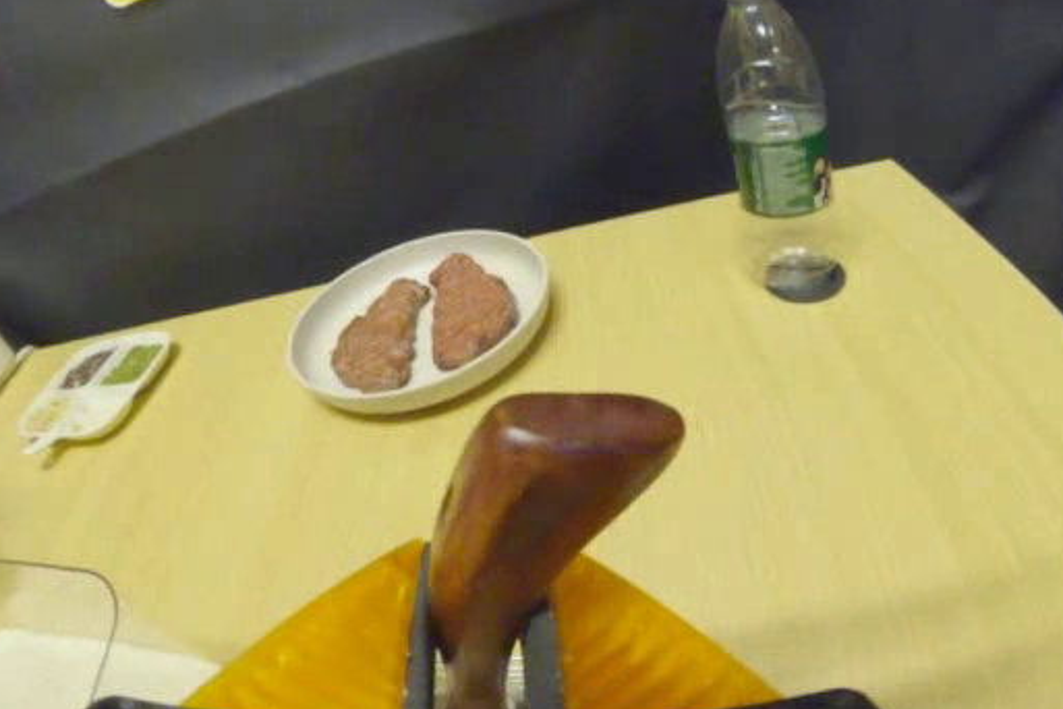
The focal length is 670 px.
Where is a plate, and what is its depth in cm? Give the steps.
Position in the image: (496, 247)
Edge pixels: (290, 367), (548, 281)
Apparent size = √((548 - 290)² + (367 - 281)²) = 272 px
Physical size ≈ 19.8 cm
Depth = focal length · physical size / apparent size = 670 · 19.8 / 272 = 48.8 cm
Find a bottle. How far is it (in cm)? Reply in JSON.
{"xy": [763, 71], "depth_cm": 32.1}
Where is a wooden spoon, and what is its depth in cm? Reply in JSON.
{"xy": [560, 461], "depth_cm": 7.9}
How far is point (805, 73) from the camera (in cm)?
31.8
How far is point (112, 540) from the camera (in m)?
0.369
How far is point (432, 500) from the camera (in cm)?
33.4
